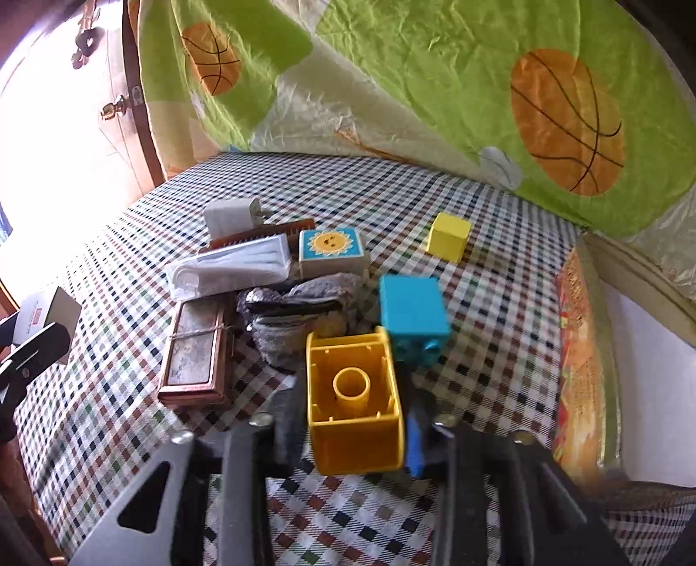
Question: Depth estimate for pixel (x=364, y=521), please. (in millimetres)
Answer: about 86 mm

Question: Compute the norm of the vector from pixel (x=339, y=88) to pixel (x=279, y=313). (in millimetres)
Answer: about 320 mm

Question: Give me the depth of pixel (x=529, y=107). (in millimetres)
Answer: about 173 mm

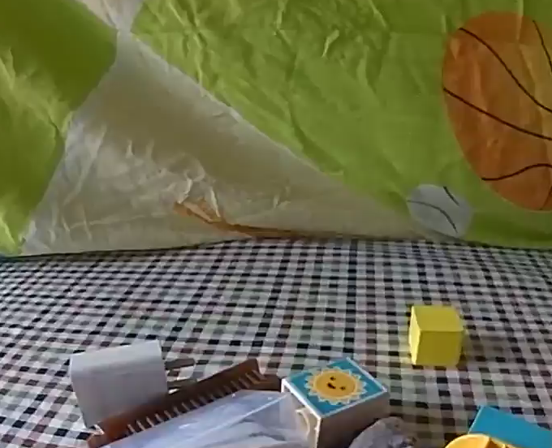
Question: Depth estimate for pixel (x=514, y=394), please. (in millimetres)
Answer: about 244 mm

Question: Compute the norm of the vector from pixel (x=347, y=421) to pixel (x=133, y=141). (in millimetres)
Answer: about 296 mm

Question: Give me the depth of pixel (x=454, y=51). (in millimetres)
Answer: about 348 mm

